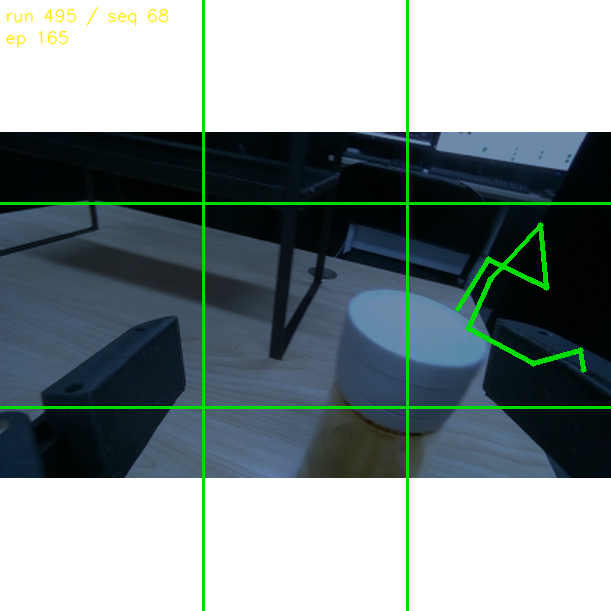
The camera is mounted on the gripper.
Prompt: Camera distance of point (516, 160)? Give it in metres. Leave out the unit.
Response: 1.496

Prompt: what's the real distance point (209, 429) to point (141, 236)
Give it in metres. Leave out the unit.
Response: 0.436

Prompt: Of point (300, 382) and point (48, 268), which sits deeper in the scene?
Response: point (48, 268)

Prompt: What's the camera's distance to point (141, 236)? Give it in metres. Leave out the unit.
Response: 0.544

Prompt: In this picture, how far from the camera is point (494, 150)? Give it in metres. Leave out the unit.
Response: 1.492

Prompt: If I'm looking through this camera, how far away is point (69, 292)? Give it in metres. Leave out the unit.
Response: 0.357

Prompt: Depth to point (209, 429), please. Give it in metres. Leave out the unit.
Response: 0.229

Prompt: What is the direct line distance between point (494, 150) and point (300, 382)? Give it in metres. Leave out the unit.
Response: 1.718

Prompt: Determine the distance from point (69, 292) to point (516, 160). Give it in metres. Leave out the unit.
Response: 1.851

